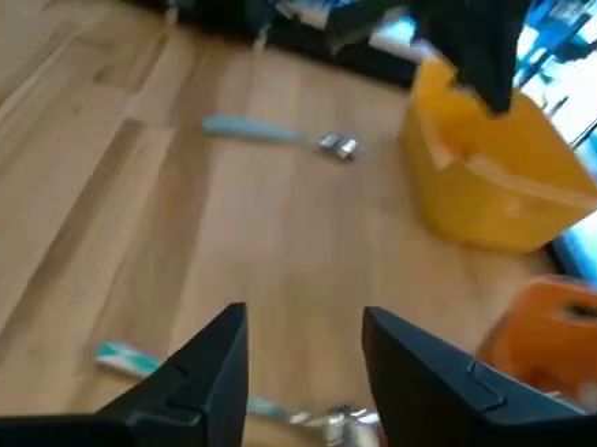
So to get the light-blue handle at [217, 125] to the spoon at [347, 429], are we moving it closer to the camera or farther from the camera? closer
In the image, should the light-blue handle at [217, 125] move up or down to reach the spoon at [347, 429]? down
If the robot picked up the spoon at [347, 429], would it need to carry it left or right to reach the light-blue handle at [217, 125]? left
